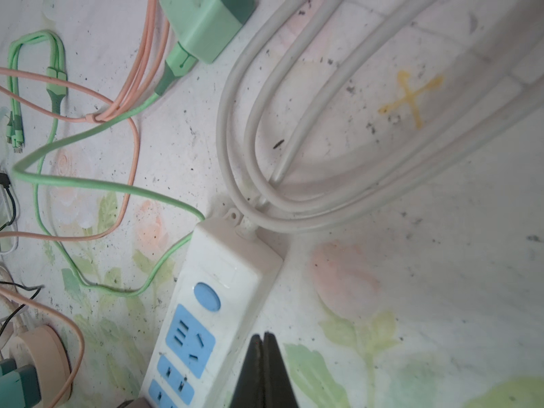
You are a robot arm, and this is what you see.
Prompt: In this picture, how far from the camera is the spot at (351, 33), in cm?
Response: about 12.0 centimetres

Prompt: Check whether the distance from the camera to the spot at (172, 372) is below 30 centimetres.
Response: yes

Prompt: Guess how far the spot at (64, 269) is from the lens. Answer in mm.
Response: about 262 millimetres

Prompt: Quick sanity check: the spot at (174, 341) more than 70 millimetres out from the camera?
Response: yes

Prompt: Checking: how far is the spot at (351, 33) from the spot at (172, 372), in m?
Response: about 0.215 metres

